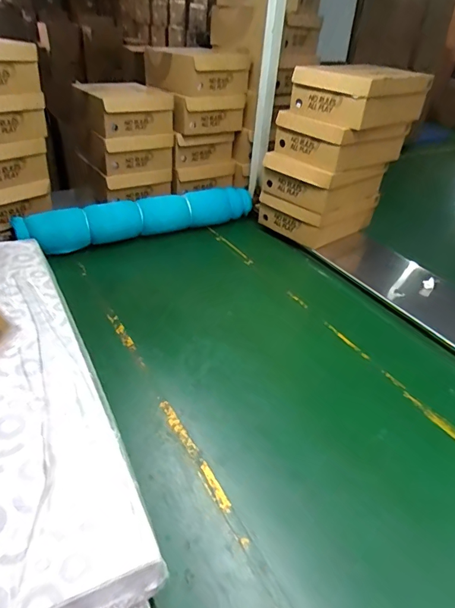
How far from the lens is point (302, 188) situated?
4.212 ft

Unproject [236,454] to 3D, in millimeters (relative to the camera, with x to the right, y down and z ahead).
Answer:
(15, 256, 733)

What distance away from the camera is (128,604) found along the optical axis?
0.516 meters

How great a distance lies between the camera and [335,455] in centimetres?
75.0

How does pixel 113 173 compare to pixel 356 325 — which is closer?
pixel 356 325

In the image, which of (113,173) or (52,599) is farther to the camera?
(113,173)

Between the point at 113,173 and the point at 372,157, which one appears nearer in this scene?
the point at 372,157

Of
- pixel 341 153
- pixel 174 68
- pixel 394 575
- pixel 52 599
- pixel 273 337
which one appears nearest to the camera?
pixel 52 599

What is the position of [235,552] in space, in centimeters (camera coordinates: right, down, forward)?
(1.1, 35.3, 61.5)

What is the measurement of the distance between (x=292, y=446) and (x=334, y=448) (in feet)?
0.248

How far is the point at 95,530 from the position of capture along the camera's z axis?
1.720ft

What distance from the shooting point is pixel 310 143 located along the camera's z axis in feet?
4.063

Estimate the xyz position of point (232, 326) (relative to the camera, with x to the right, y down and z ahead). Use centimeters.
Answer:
(1.2, 5.4, 105.5)

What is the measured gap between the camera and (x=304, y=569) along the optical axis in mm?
599

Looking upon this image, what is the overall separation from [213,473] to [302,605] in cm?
22.3

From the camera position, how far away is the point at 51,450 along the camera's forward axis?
0.609m

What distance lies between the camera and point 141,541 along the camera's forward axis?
20.47 inches

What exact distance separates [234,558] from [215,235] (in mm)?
994

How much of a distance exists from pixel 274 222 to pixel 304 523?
96.6 centimetres

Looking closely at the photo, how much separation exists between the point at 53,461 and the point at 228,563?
28.2cm

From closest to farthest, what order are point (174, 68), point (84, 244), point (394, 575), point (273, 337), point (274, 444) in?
point (394, 575), point (274, 444), point (273, 337), point (84, 244), point (174, 68)

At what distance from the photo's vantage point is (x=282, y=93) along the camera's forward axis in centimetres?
151.4

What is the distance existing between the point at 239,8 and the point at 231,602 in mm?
1672
